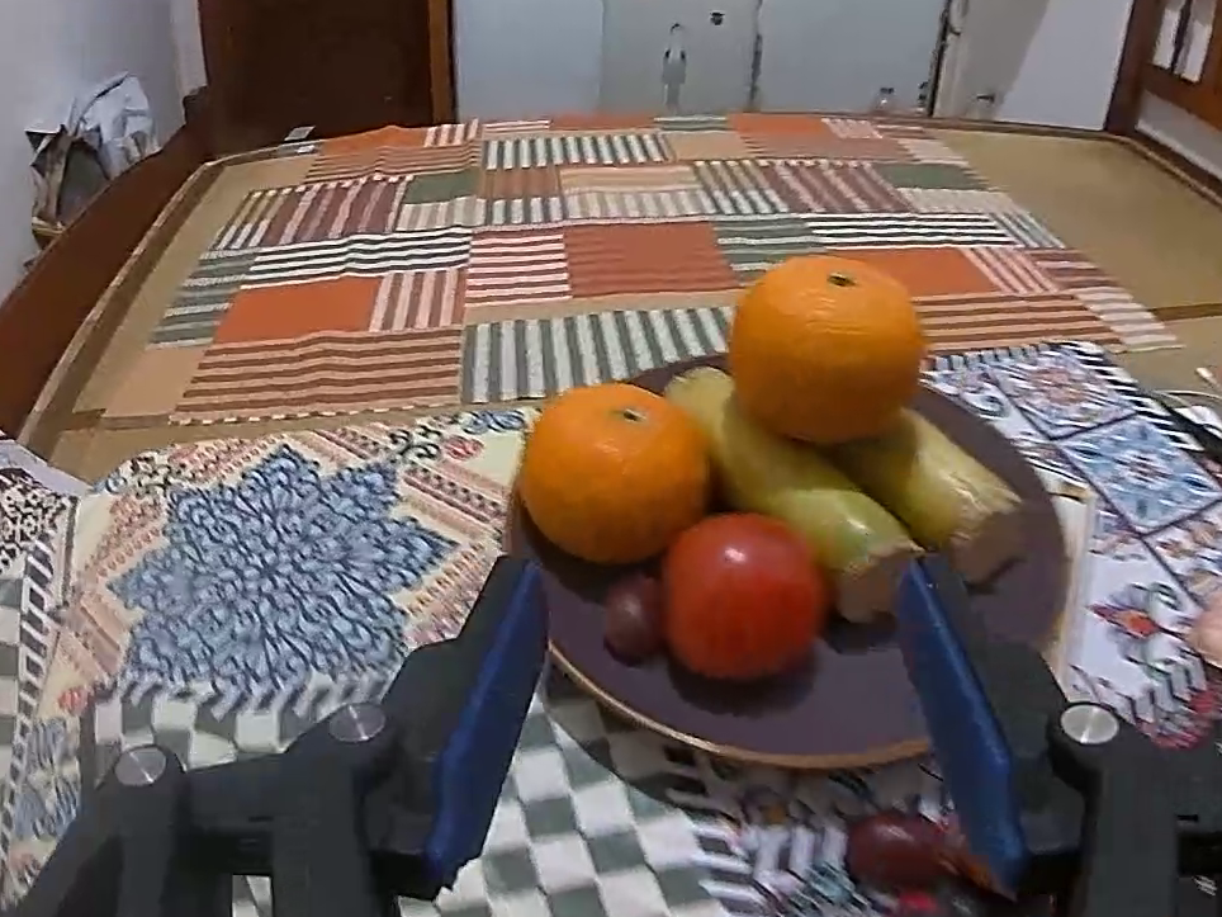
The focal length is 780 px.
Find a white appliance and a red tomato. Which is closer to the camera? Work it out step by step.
White appliance: at (682, 20), depth ≈ 165.0 cm
Red tomato: at (746, 598), depth ≈ 20.3 cm
Compare the depths: 20.3 < 165.0
Closer: red tomato
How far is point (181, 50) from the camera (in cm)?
204.6
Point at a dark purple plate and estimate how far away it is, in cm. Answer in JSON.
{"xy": [803, 718], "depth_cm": 20.7}
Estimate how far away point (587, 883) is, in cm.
17.2
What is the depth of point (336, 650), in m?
0.227
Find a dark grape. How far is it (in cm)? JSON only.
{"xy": [891, 847], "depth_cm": 17.3}
